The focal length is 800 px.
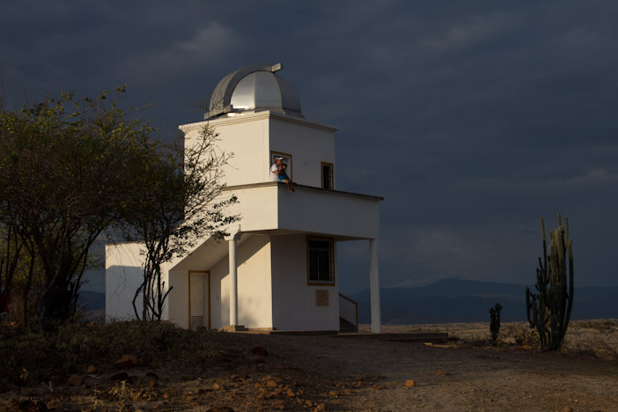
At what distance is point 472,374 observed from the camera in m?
13.3

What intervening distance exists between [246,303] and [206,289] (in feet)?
6.01

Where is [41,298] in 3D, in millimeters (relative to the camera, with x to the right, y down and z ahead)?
(-4769, 1658, 14177)

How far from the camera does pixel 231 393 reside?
1072 centimetres

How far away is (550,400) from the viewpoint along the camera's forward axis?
11348 mm

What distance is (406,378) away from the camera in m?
12.7

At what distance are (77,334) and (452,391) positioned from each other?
6.07 m

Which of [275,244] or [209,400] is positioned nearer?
[209,400]

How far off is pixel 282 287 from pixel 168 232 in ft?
24.4

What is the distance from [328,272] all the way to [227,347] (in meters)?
11.5

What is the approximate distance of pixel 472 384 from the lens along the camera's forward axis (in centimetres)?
1234

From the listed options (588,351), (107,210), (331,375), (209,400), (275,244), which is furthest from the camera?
(275,244)

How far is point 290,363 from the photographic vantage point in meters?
13.5

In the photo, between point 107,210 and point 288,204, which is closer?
point 107,210

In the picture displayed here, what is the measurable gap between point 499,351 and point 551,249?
2847 millimetres

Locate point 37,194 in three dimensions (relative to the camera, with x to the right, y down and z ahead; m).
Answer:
(-4.75, -0.21, 13.87)

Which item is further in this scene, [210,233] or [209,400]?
[210,233]

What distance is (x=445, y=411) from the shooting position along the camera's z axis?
34.4 ft

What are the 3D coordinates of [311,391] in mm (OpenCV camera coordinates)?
(31, 2620, 11270)

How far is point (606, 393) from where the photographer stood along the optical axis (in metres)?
12.1

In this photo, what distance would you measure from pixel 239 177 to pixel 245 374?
13070 millimetres

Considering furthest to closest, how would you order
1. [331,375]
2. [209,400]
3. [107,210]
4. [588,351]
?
[588,351], [107,210], [331,375], [209,400]

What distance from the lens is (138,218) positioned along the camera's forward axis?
16658mm
